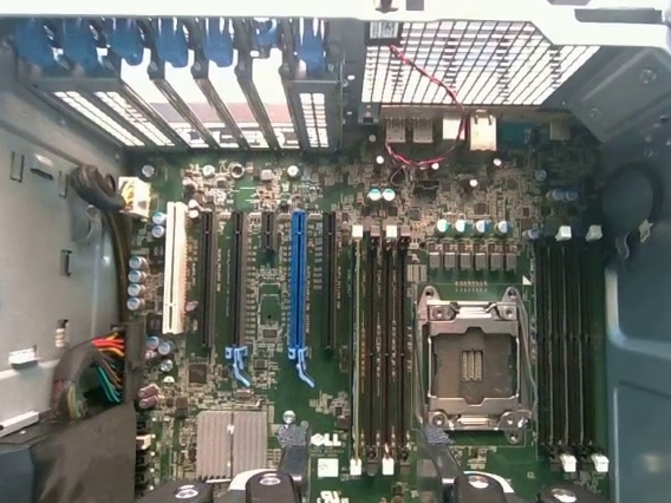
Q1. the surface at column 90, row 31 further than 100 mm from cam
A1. Yes.

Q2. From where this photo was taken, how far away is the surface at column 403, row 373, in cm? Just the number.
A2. 30.6

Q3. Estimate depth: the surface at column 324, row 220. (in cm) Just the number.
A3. 31.2

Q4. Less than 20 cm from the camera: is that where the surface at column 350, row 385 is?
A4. No.

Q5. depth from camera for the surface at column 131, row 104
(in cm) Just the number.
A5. 24.8

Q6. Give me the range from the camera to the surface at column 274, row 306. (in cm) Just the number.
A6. 31.4

